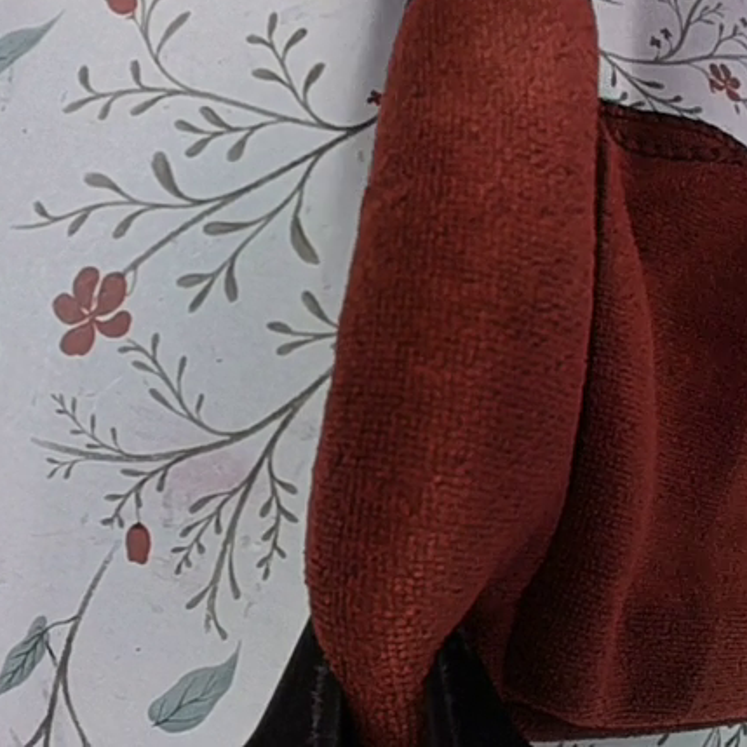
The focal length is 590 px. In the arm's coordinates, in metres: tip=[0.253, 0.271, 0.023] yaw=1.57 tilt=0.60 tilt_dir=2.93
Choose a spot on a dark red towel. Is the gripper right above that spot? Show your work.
Dark red towel: pixel (627, 441)
Going straight down, the gripper lands at: (371, 599)
Error right in the picture ≈ 0.046 m
Error up in the picture ≈ 0.031 m
Picture right, in the arm's axes = (cos(yaw), sin(yaw)) = (cos(1.57), sin(1.57)) = (0.001, 1.000)
Picture up, in the arm's axes = (-sin(yaw), cos(yaw)) = (-1.000, 0.001)
Move = error right × picture right + error up × picture up = 0.046 × (0.001, 1.000) + 0.031 × (-1.000, 0.001) = (-0.031, 0.046) m
Target = tip + move = (0.253, 0.271) + (-0.031, 0.046) = (0.222, 0.317) m
Length of the move = √((-0.031)² + 0.046²) = 0.055 m
Lined up (within 0.02 m)? 0.055 ≥ 0.02, so no
